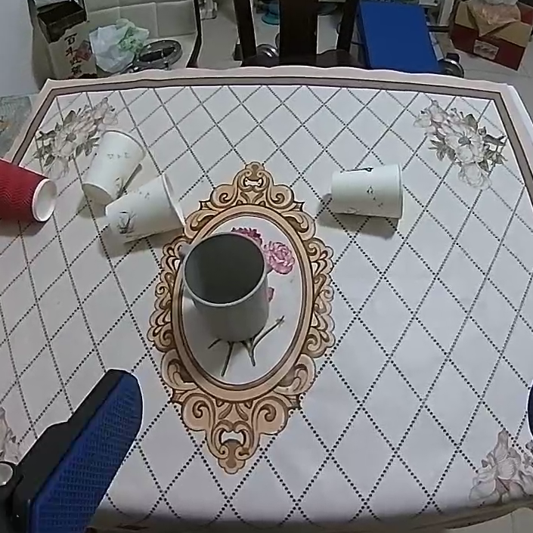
Input: Would denying that the white paper cup @ <364, 190> is to the right of the white mug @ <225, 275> be a mistake?
Output: yes
Input: Between the red cup @ <16, 193> and the white paper cup @ <364, 190>, which has the larger pixel column number, counting from the image's left edge: the white paper cup @ <364, 190> or the red cup @ <16, 193>?
Output: the white paper cup
Input: If a person looks straight into the lens, is the red cup @ <16, 193> on their right side relative to the white mug?
Output: yes
